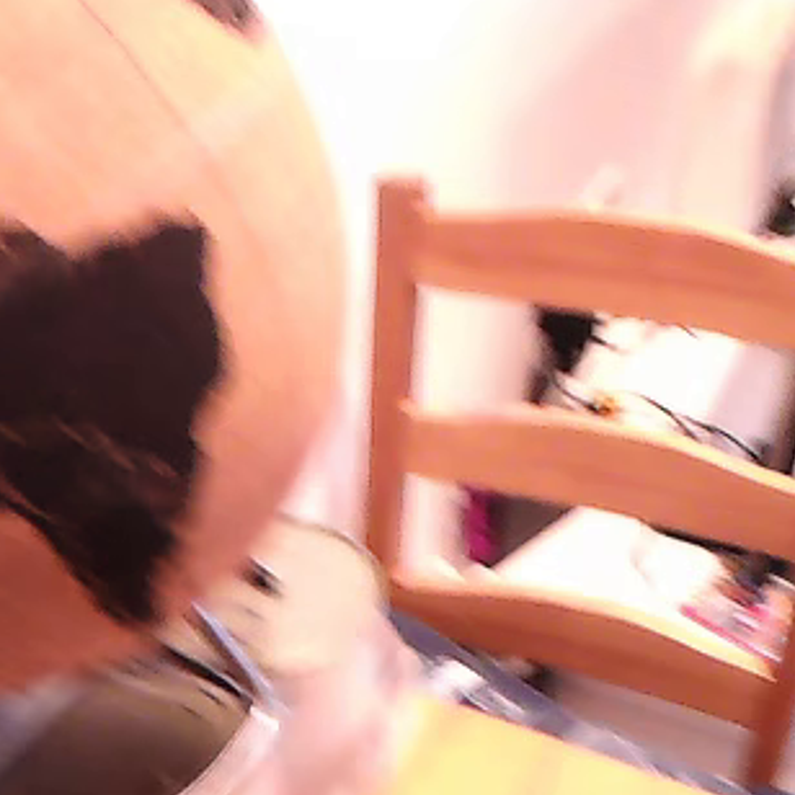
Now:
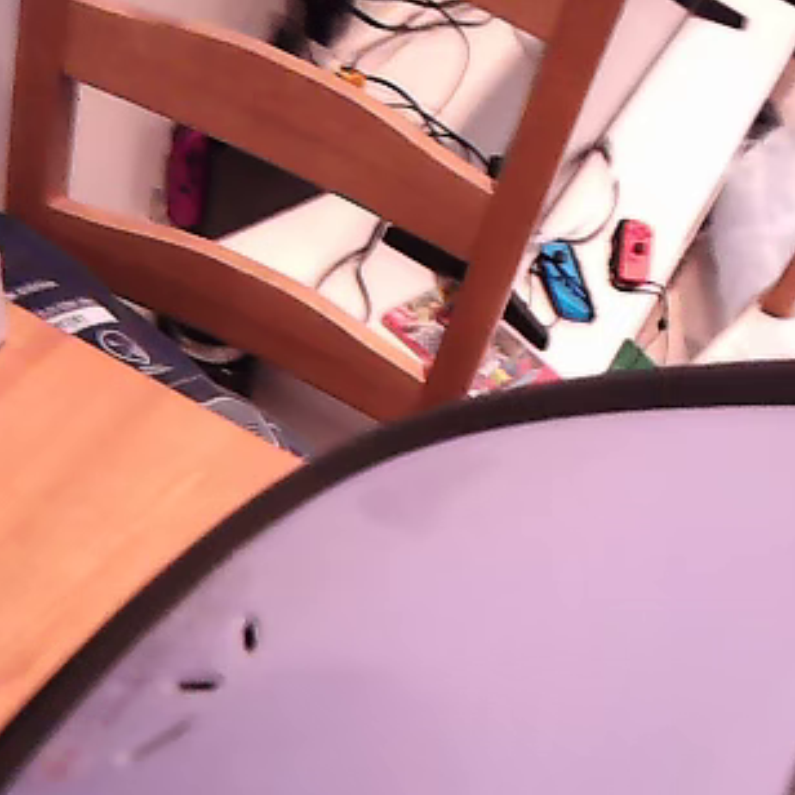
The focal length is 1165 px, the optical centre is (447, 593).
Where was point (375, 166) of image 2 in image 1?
[694, 495]
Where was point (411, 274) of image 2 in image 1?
[692, 558]
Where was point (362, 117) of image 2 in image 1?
[680, 459]
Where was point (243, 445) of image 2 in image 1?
[645, 787]
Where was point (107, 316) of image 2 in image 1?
[470, 674]
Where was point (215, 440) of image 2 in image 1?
[618, 786]
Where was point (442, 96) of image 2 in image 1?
[687, 394]
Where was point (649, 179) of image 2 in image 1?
out of view
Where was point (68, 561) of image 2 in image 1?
out of view
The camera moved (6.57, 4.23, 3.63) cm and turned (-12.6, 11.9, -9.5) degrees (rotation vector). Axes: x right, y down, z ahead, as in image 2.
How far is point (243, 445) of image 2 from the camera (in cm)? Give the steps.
Same point in image 1: (645, 787)
Lens distortion: small
Without the rotation = (645, 787) rotated by (12.6, -11.9, 9.5) degrees = (388, 538)
Shift in x = 388 − 243 = 145 px
Pixels from centre = 388 − 447 = -59 px
Depth = (focal length × move right − pixels from centre × move ahead) / shift = (1165 × 6.57 − (-59) × 3.63) / 145 = (7654.05 − (-214.17)) / 145 = 7868.22 / 145 = 54.3 cm
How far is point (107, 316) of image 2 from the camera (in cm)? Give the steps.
Same point in image 1: (470, 674)
Lens distortion: small
Without the rotation = (470, 674) rotated by (12.6, -11.9, 9.5) degrees = (232, 398)
Shift in x = 232 − 107 = 125 px
Pixels from centre = 232 − 447 = -215 px
Depth = (focal length × move right − pixels from centre × move ahead) / shift = (1165 × 6.57 − (-215) × 3.63) / 125 = (7654.05 − (-780.45)) / 125 = 8434.5 / 125 = 67.5 cm
